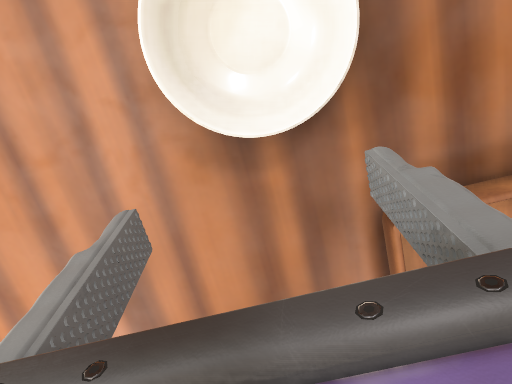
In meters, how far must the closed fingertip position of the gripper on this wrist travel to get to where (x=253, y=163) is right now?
0.058

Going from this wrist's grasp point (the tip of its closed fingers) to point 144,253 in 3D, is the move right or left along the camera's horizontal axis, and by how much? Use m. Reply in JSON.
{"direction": "left", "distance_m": 0.052}

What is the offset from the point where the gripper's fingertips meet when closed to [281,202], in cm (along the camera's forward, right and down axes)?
(6.3, 1.8, 0.2)

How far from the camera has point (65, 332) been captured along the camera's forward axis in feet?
0.363

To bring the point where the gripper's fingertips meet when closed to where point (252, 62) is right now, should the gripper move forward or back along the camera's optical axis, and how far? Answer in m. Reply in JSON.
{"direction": "forward", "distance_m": 0.025}

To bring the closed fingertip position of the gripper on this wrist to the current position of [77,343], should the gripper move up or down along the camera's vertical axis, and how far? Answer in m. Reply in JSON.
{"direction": "down", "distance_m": 0.040}

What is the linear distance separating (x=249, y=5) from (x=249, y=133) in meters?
0.069

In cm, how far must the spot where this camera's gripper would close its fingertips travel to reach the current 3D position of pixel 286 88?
6.8

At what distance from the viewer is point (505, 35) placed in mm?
214

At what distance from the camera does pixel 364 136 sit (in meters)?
0.234

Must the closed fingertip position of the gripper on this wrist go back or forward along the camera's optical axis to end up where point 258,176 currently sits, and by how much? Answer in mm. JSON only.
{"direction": "forward", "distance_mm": 56}

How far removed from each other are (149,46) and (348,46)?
9.2cm

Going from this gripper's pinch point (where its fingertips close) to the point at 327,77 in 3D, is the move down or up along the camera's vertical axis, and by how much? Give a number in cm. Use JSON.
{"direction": "up", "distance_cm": 6.2}

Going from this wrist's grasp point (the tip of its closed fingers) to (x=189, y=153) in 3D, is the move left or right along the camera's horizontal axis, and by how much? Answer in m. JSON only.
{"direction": "left", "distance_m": 0.040}

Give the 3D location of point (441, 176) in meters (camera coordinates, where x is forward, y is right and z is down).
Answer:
(0.131, 0.063, -0.005)

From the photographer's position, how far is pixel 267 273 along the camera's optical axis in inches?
10.55

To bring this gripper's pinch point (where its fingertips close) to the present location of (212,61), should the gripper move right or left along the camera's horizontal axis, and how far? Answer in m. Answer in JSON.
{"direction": "left", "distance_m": 0.023}

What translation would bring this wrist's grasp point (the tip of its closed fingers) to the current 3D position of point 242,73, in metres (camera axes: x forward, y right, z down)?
(0.027, -0.006, -0.071)

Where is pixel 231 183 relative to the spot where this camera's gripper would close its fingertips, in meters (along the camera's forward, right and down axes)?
(0.058, -0.014, -0.010)
